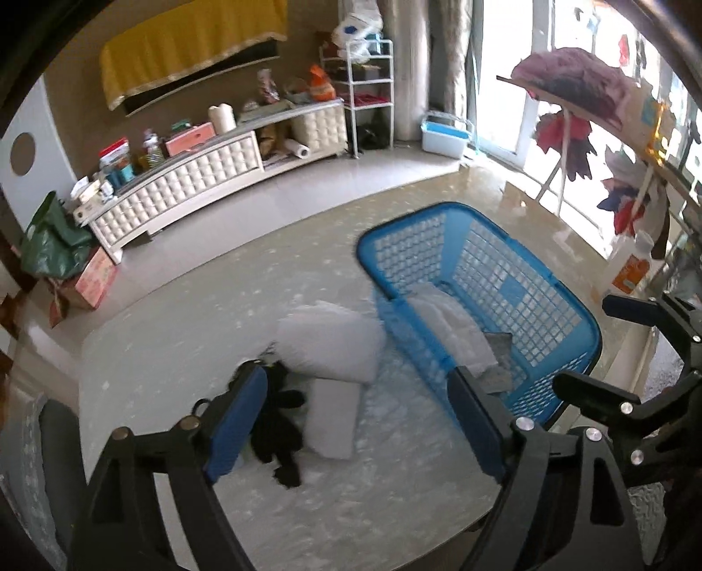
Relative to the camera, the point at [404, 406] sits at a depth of 29.1 cm.
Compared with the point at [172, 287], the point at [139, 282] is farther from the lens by 61.8 cm.
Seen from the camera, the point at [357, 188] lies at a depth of 135.6 cm.
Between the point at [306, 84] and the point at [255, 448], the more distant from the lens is the point at [306, 84].
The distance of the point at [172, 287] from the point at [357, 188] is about 113.3 cm.
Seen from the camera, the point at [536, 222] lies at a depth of 49.0 cm.
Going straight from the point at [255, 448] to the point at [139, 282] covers 130.0 cm.
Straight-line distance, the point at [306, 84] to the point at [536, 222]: 152.5 cm.
